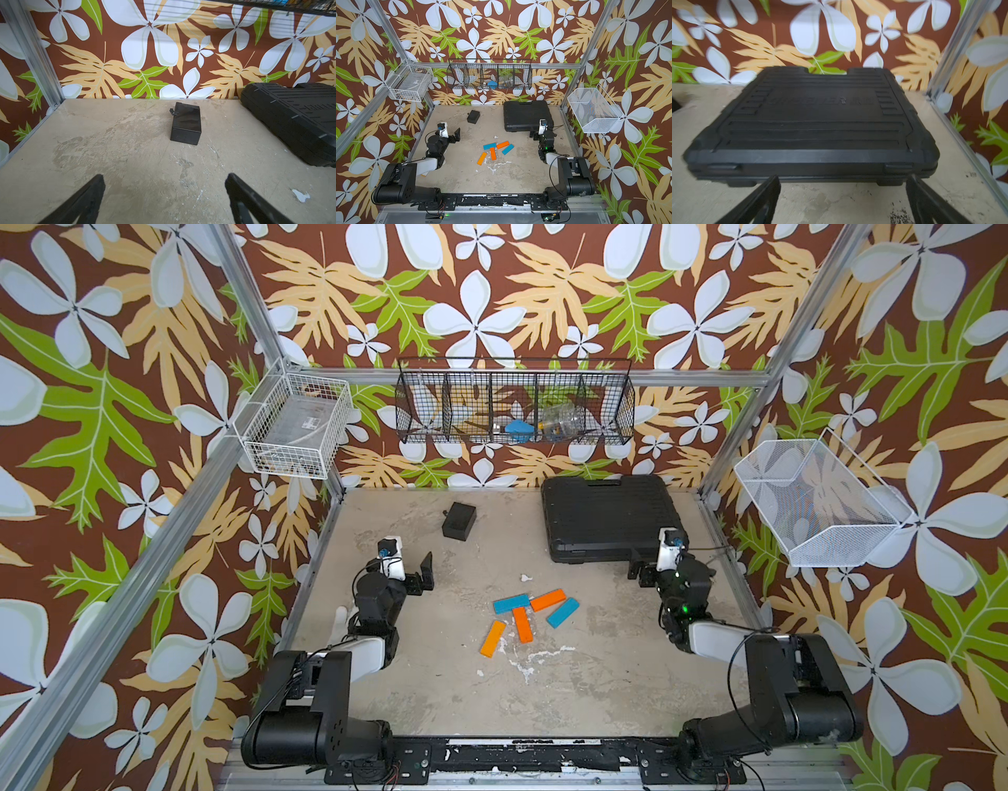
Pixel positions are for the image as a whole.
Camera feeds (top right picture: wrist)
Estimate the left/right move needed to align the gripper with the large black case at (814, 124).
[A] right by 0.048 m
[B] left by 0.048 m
B
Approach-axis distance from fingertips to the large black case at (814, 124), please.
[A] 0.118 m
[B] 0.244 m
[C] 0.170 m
A
